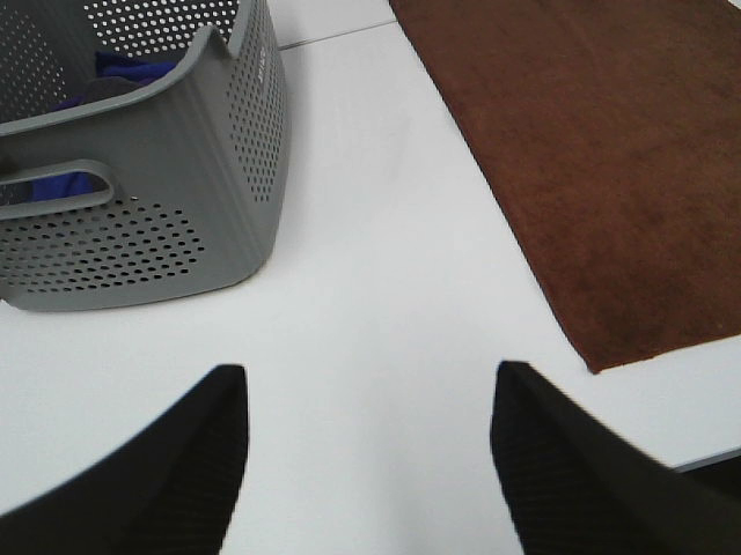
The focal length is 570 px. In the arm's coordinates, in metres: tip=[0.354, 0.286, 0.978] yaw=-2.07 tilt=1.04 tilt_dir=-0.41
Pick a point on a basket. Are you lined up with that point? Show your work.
Basket: at (186, 150)
Spot straight below the gripper: below the picture
Error right in the picture ≈ -0.127 m
Error up in the picture ≈ 0.220 m
Picture right, in the arm's axes = (cos(yaw), sin(yaw)) = (cos(-2.07), sin(-2.07)) = (-0.479, -0.878)
Picture up, in the arm's axes = (-sin(yaw), cos(yaw)) = (0.878, -0.479)
Move = error right × picture right + error up × picture up = -0.127 × (-0.479, -0.878) + 0.220 × (0.878, -0.479) = (0.254, 0.006) m
Target = tip + move = (0.354, 0.286) + (0.254, 0.006) = (0.608, 0.292) m
Distance to move = √(0.254² + 0.006²) = 0.254 m
Lined up (within 0.02 m)? 0.254 ≥ 0.02, so no
